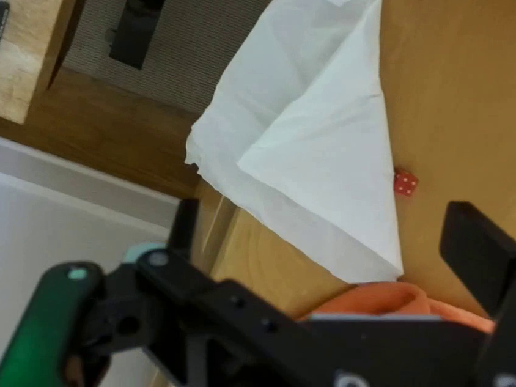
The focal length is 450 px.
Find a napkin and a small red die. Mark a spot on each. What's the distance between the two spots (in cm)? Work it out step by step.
Napkin: pixel (319, 136), depth: about 31.6 cm
Small red die: pixel (406, 183), depth: about 33.5 cm
Difference across the image: about 7.6 cm
Depth difference = 33.5 - 31.6 = 1.9 cm
Straight-line distance = sqrt(difference across the image^2 + depth difference^2) = sqrt(7.6^2 + 1.9^2) = 7.8 cm
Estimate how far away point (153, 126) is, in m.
1.10
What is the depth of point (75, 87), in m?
1.06
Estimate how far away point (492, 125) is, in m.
0.34
